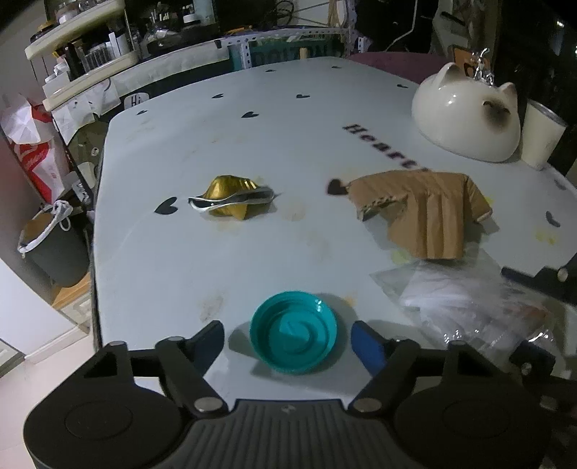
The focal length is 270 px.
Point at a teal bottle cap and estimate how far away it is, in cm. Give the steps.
Location: (294, 332)
Edge pixels: (261, 360), (327, 304)
Apparent span = √((327 - 261)² + (360 - 304)²) = 87 px
Real span ≈ 5.1 cm
Distance from the camera = focal length × real span / apparent span = 270 × 5.1 / 87 = 15.8 cm
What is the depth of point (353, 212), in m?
0.227
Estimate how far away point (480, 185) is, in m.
0.249
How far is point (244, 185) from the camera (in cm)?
22.9
